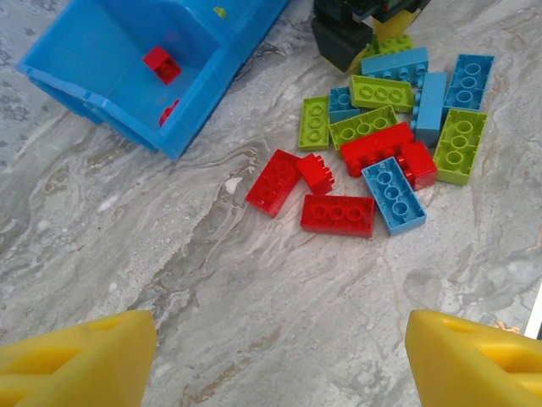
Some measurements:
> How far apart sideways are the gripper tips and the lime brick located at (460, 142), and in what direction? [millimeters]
Right by 161 millimeters.
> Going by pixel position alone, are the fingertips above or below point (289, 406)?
Above.
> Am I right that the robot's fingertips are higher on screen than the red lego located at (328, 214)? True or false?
False.
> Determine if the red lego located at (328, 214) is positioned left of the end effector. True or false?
False.
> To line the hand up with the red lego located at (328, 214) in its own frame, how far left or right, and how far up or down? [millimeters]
Right by 45 millimeters and down by 68 millimeters.
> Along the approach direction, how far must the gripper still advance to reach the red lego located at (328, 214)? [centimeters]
20.3 centimeters.
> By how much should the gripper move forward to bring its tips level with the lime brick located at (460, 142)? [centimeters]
22.1 centimeters.
